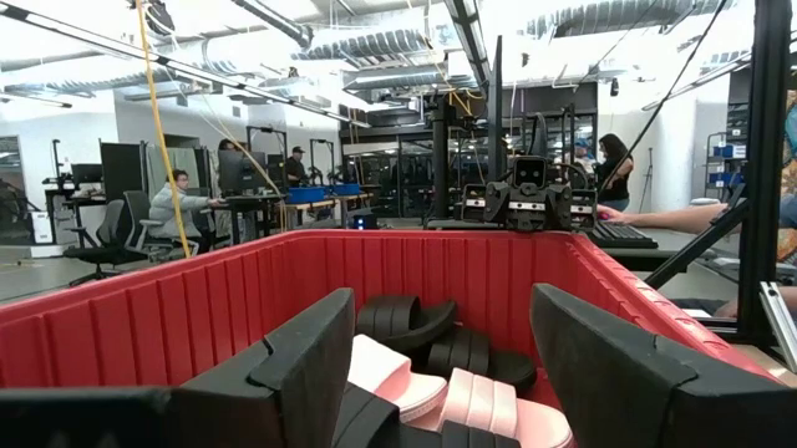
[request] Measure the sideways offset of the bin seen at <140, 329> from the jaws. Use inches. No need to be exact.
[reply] 10 inches to the left
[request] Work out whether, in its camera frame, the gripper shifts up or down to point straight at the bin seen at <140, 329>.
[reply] down
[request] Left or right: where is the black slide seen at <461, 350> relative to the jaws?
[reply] right
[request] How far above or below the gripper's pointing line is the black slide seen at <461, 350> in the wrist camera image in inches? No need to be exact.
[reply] 11 inches down
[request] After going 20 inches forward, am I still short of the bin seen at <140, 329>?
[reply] no
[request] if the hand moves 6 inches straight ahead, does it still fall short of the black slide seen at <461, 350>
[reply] yes
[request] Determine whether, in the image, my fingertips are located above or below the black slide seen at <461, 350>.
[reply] above
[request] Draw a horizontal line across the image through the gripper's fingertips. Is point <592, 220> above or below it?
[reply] above
